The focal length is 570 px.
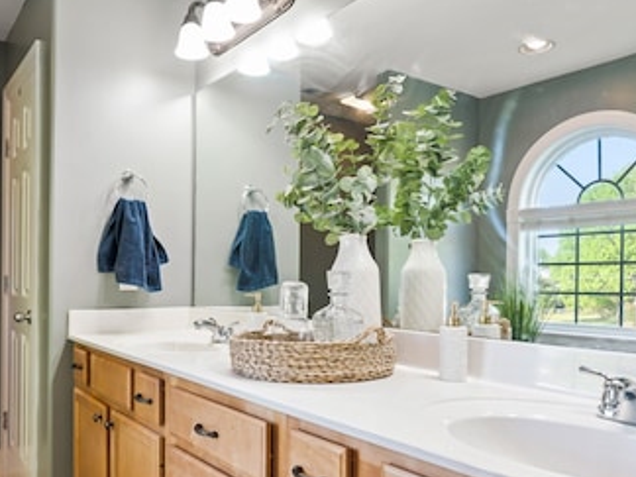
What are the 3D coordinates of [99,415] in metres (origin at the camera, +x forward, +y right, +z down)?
(1.89, -0.76, 0.61)

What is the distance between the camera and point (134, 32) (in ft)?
8.10

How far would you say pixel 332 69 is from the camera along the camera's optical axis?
1946 millimetres

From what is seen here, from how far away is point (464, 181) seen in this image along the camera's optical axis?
1.50 meters

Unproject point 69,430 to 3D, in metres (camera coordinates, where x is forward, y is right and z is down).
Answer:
(2.20, -1.01, 0.78)

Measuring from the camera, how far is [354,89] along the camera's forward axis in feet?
6.09

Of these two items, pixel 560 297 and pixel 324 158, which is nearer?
pixel 560 297

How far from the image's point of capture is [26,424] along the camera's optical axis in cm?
239

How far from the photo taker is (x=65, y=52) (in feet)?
7.46

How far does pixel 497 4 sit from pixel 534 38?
139 millimetres

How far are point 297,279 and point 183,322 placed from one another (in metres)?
0.70

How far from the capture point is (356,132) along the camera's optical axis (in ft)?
5.88

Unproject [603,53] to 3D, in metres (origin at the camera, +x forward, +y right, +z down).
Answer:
(1.27, 0.58, -0.37)

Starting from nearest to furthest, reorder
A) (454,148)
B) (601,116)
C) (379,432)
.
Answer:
(379,432) < (601,116) < (454,148)

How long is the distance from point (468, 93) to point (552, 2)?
254 mm

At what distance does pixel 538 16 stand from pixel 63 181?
174 centimetres

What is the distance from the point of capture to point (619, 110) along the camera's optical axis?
48.7 inches

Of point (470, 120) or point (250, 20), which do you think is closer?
point (470, 120)

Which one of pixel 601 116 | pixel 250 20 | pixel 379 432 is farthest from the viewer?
pixel 250 20

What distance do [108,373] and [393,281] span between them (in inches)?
38.6

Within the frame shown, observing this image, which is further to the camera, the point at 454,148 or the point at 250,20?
the point at 250,20

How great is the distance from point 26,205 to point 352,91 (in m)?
1.59

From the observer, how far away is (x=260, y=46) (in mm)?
2234
